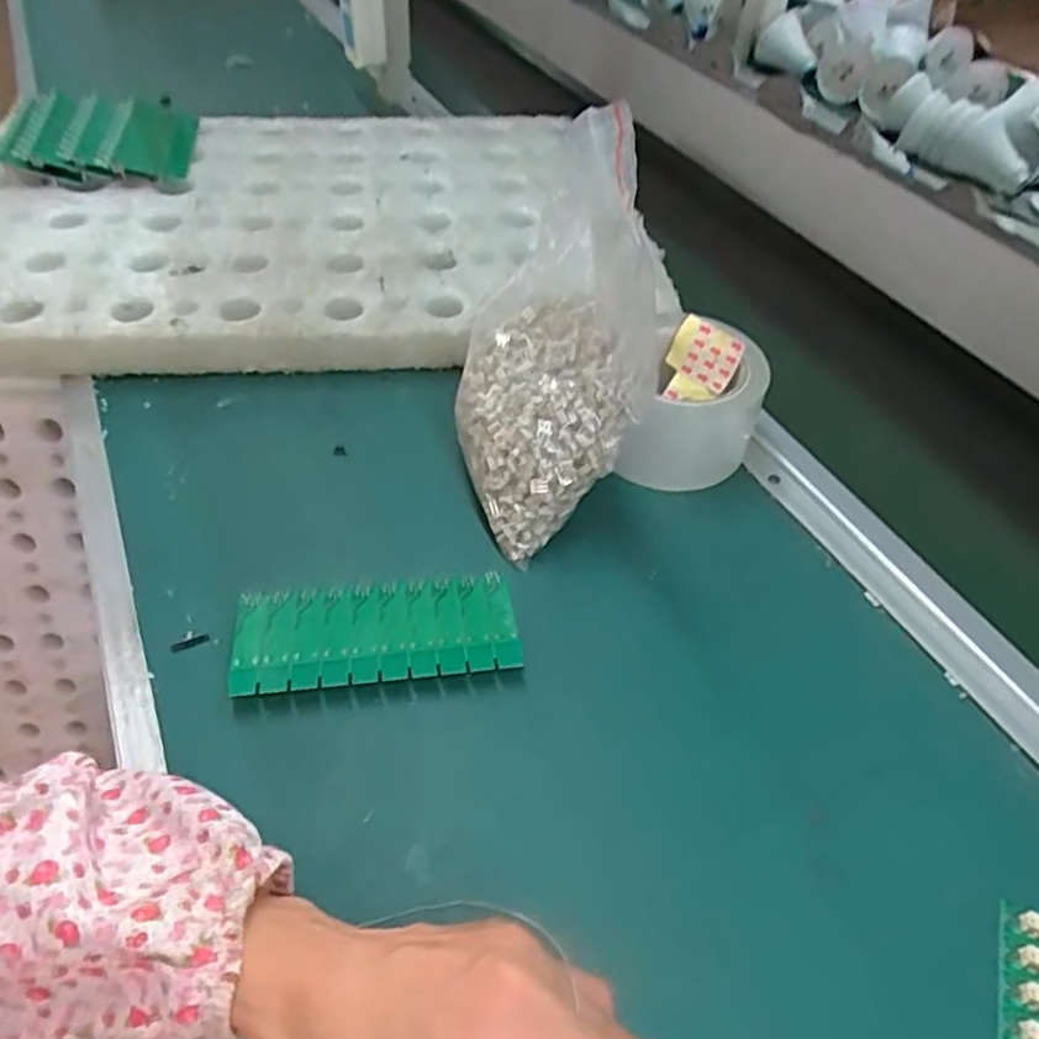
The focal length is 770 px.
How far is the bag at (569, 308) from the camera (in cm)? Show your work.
Edges: (622, 105), (519, 564)
Physical size ~ 25.8 cm
Apparent size = sqrt((622 - 519)**2 + (564 - 105)**2) = 470 px
Distance from the camera = focal length * physical size / apparent size = 770 * 25.8 / 470 = 42.3 cm
